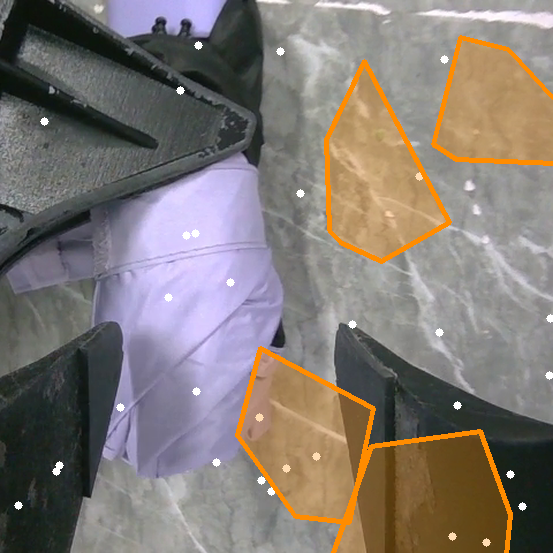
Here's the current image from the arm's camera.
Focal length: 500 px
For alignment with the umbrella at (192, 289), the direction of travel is left.
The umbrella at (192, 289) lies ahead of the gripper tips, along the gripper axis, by 1.8 cm.
